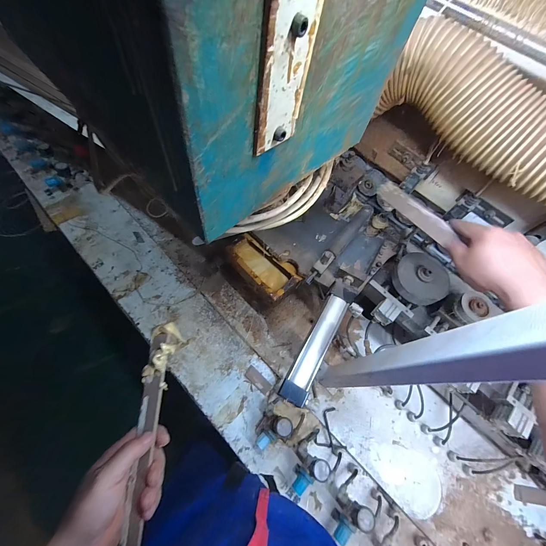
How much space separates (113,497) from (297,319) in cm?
55.0

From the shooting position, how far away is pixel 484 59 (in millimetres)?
338

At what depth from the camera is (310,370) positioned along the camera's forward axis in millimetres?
457

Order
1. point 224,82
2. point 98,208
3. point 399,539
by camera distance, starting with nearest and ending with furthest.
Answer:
point 224,82 < point 399,539 < point 98,208

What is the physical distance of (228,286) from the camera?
31.24 inches

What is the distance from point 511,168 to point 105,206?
1093 millimetres

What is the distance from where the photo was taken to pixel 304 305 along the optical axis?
2.581 ft

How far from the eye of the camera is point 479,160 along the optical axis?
38.6 centimetres

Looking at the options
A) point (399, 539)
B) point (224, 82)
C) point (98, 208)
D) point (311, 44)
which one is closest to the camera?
point (224, 82)

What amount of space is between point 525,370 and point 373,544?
68.5 cm

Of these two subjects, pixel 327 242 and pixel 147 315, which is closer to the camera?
pixel 327 242

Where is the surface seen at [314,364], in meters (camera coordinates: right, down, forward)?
(0.076, 0.168, 0.461)

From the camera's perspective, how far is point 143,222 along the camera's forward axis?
884 mm

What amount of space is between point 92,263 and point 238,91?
858mm

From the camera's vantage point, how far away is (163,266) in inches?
32.75

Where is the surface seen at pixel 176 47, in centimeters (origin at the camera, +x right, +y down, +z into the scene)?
(-4.6, -10.7, 11.9)

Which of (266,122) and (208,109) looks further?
(266,122)

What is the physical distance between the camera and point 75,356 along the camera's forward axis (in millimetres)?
1416

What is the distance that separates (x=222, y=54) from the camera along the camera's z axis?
13.8 centimetres

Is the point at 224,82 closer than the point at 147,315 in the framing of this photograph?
Yes

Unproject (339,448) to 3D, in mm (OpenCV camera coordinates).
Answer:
(169, 443, 636)

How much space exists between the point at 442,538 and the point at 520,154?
31.78 inches

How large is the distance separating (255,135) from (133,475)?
43.3 centimetres
